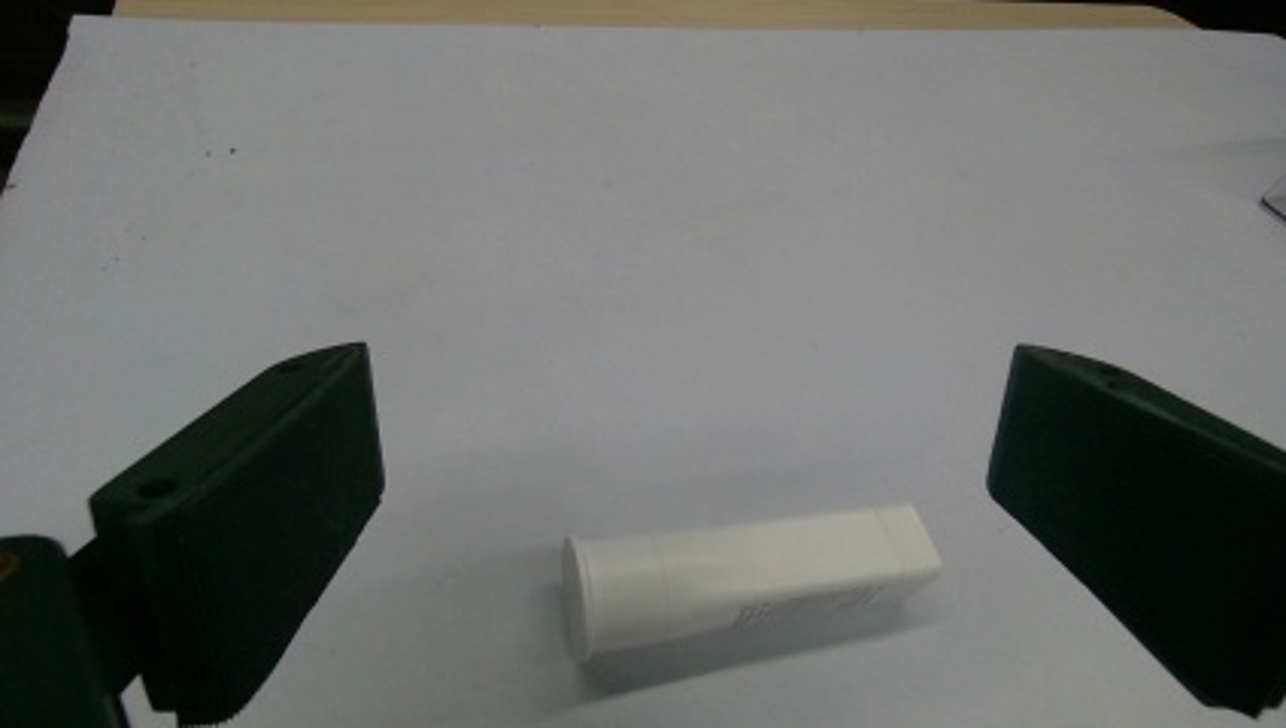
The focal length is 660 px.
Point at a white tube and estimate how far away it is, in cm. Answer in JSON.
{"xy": [659, 586], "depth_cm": 14.2}
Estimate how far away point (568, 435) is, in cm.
19.1
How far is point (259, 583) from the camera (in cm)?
6.9
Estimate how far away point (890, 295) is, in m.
0.25
